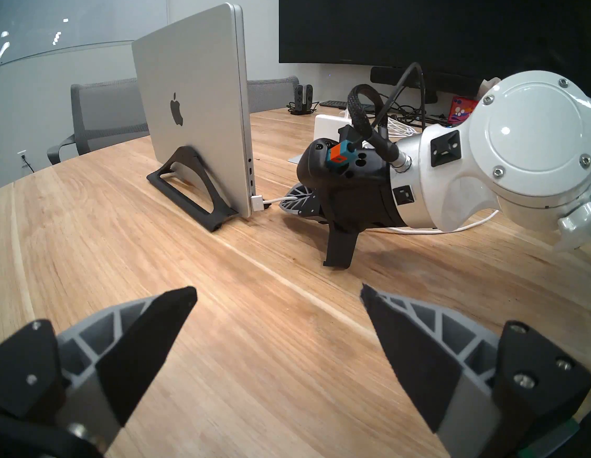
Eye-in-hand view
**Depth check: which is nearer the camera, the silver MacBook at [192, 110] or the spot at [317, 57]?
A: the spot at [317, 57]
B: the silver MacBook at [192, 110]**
B

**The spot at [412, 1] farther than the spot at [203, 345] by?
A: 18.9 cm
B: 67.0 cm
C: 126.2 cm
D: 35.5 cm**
B

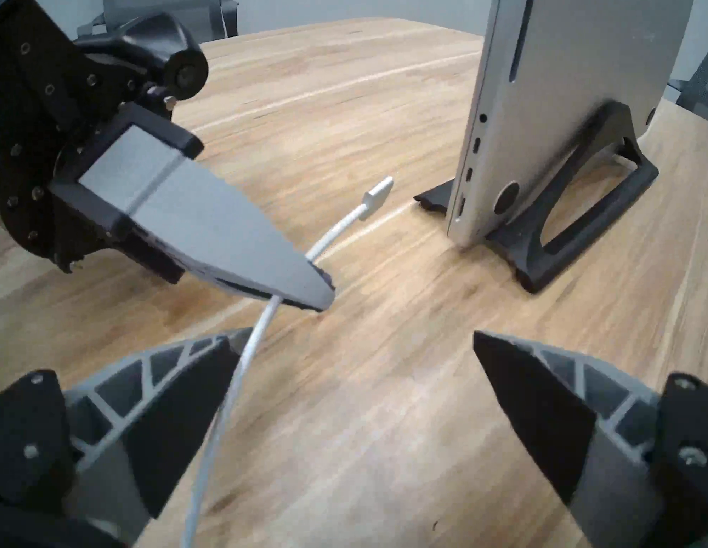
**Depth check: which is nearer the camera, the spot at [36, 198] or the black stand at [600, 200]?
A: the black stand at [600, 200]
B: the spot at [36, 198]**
B

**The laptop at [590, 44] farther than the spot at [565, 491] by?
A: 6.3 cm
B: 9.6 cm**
A

